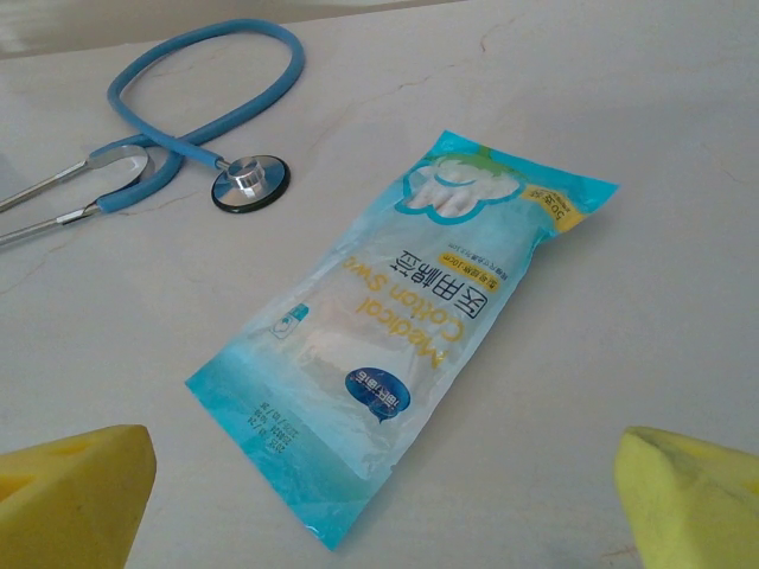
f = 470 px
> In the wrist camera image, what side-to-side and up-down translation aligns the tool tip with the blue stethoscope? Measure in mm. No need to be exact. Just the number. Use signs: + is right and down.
-92, -34
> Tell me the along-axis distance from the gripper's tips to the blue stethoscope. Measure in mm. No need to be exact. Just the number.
253
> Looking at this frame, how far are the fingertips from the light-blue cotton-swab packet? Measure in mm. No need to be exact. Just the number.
81
